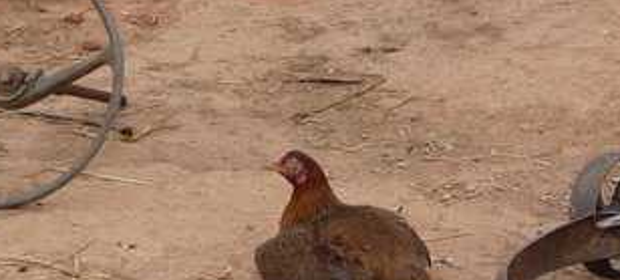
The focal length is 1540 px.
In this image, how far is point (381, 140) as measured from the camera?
606 centimetres

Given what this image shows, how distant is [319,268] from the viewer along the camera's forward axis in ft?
14.8

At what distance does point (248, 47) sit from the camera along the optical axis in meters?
6.91

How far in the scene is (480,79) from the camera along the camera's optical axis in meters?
6.41

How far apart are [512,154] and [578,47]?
0.97 metres

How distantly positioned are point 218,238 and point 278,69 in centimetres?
188

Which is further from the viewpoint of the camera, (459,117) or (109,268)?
(459,117)

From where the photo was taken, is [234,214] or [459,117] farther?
[459,117]

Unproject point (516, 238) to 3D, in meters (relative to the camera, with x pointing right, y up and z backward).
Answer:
(0.67, -0.32, -4.98)

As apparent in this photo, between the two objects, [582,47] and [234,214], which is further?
[582,47]

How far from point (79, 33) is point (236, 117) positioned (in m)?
1.31

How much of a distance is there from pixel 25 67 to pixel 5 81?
5.07 feet

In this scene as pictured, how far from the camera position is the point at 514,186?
5.52m

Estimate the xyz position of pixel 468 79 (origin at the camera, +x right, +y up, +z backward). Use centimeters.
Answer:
(66, 25, -643)

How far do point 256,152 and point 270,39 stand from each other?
1.23 metres

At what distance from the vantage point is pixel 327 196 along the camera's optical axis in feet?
15.9

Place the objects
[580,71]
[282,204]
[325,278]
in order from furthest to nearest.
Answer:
[580,71]
[282,204]
[325,278]

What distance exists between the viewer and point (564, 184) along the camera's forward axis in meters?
5.50

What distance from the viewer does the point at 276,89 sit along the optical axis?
257 inches

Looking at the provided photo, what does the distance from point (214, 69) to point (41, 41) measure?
3.02 feet

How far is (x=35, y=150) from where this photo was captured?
230 inches

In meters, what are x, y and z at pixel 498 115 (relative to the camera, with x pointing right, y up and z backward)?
(0.75, 0.10, -6.12)

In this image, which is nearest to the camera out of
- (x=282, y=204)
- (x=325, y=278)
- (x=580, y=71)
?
(x=325, y=278)
